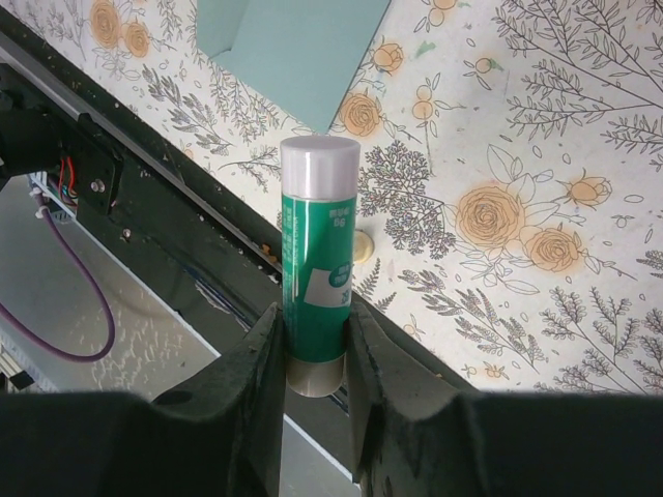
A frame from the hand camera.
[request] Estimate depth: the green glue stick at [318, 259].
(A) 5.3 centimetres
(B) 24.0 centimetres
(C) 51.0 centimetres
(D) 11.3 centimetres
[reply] D
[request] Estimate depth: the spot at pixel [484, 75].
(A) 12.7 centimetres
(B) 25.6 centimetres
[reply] B
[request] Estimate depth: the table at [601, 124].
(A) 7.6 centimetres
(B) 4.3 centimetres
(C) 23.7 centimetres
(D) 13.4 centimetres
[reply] C
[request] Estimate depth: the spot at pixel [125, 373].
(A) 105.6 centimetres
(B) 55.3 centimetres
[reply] B
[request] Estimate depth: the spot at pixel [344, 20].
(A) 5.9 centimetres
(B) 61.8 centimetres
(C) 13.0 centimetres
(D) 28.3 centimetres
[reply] D
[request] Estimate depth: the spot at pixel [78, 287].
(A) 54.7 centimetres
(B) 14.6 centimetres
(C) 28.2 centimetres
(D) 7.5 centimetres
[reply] A
